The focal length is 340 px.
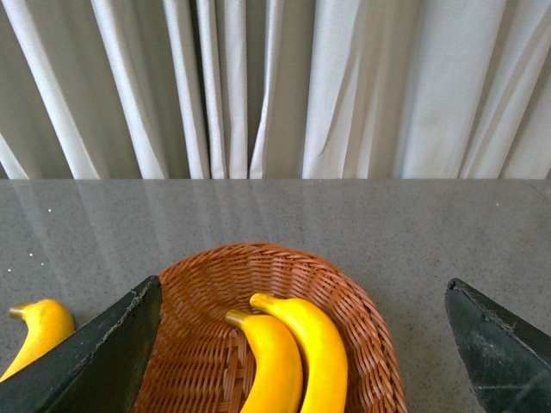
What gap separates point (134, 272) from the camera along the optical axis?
443 millimetres

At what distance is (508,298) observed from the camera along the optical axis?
38.8 centimetres

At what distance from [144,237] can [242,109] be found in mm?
255

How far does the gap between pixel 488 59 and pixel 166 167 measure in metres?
0.559

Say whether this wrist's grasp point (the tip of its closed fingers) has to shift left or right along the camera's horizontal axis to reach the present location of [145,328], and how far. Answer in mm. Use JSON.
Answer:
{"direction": "left", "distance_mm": 41}

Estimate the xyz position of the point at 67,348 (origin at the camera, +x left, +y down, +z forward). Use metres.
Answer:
(0.042, 0.028, 0.068)

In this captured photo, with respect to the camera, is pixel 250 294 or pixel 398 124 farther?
pixel 398 124

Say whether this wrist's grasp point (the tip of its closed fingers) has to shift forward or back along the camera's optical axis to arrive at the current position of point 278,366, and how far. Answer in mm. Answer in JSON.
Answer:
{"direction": "forward", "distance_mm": 162}

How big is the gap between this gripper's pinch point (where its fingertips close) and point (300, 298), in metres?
0.249

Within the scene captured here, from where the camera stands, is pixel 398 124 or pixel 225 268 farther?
pixel 398 124

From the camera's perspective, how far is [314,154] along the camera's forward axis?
1.963 ft

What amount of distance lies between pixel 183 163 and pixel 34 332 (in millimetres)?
405

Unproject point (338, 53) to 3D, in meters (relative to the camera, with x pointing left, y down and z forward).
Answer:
(-0.090, -0.223, 0.485)

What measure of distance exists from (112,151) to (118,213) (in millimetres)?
170

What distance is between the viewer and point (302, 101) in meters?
0.571

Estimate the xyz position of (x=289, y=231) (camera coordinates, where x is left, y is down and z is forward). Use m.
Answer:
(-0.021, 0.030, 0.510)

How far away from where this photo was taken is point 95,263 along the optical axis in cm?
45.8

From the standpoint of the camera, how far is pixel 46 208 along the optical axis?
1.883 ft

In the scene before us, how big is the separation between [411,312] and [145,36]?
55.5 centimetres

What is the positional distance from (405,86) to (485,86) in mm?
115

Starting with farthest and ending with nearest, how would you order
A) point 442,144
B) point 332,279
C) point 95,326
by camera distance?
point 442,144 > point 332,279 > point 95,326

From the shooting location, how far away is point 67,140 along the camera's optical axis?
0.610m

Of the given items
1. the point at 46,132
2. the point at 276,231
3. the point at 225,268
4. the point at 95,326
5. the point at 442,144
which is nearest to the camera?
the point at 95,326

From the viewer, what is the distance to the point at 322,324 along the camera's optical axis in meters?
0.298

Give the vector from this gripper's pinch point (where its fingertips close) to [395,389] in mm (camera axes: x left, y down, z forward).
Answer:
(-76, 103, 138)

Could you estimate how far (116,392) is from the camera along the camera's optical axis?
0.076m

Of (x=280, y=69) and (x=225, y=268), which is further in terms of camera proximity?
(x=280, y=69)
